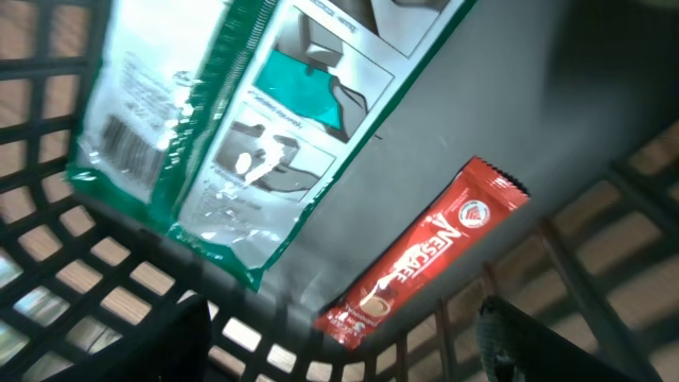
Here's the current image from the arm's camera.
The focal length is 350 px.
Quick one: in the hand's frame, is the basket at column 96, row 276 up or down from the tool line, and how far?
6.6 cm down
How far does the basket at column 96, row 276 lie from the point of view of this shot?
20.7 cm
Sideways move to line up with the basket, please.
14.9 cm left
